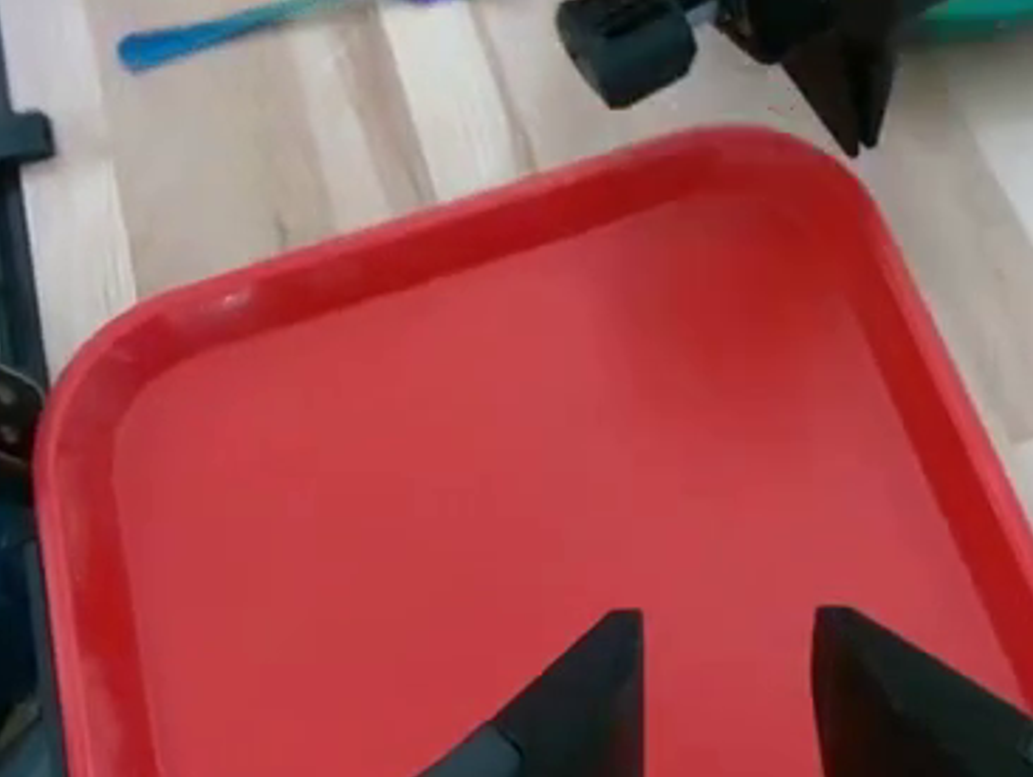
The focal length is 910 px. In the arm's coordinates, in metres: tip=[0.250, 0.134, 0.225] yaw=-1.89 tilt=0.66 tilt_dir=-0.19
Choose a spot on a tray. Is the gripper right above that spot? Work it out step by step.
Tray: at (580, 399)
Where the gripper would land: (729, 721)
Error right in the picture ≈ -0.057 m
Error up in the picture ≈ 0.127 m
Picture right, in the arm's axes = (cos(yaw), sin(yaw)) = (cos(-1.89), sin(-1.89)) = (-0.314, -0.949)
Picture up, in the arm's axes = (-sin(yaw), cos(yaw)) = (0.949, -0.314)
Move = error right × picture right + error up × picture up = -0.057 × (-0.314, -0.949) + 0.127 × (0.949, -0.314) = (0.138, 0.014) m
Goal = tip + move = (0.250, 0.134) + (0.138, 0.014) = (0.388, 0.148) m
Length of the move = √(0.138² + 0.014²) = 0.139 m
Lined up (within 0.02 m)? 0.139 ≥ 0.02, so no
